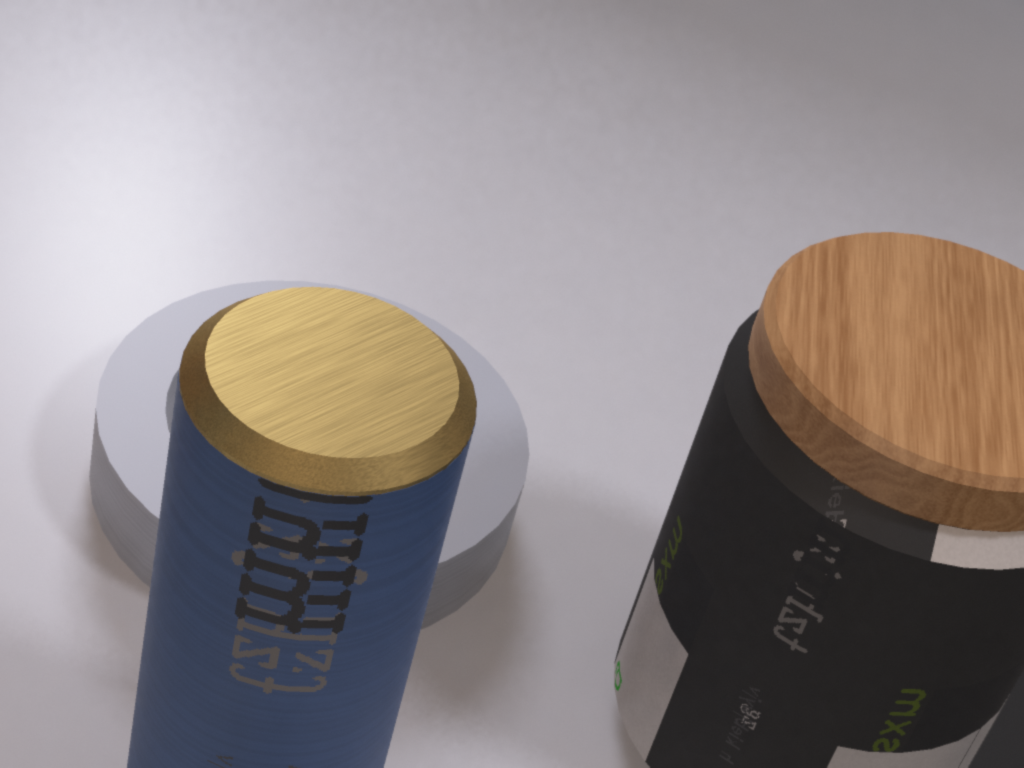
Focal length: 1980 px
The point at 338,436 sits 33.4 cm from the camera.
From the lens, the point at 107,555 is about 48.3 cm away.
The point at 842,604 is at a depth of 40.1 cm.
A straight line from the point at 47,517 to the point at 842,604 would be 20.2 cm long.
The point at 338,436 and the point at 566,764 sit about 15.8 cm from each other.
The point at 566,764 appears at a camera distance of 46.4 cm.
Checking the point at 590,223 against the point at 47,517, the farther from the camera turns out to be the point at 590,223.
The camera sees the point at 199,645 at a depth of 36.2 cm.
